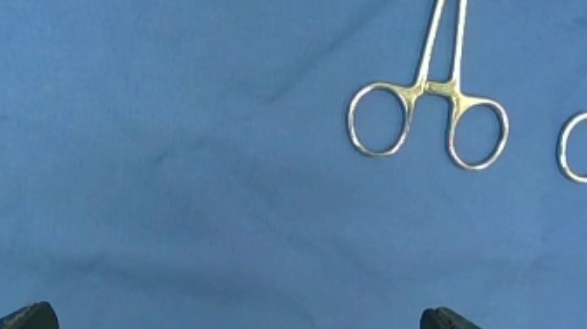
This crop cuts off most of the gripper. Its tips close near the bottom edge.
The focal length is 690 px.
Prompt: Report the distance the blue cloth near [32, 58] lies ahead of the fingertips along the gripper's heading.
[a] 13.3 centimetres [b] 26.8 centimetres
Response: a

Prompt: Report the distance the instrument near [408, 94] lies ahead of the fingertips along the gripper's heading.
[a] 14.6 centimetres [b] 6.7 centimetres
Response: a

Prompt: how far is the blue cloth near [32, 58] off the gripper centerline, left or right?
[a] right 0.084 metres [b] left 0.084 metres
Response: b

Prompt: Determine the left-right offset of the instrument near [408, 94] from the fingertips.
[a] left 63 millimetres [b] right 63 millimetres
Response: b

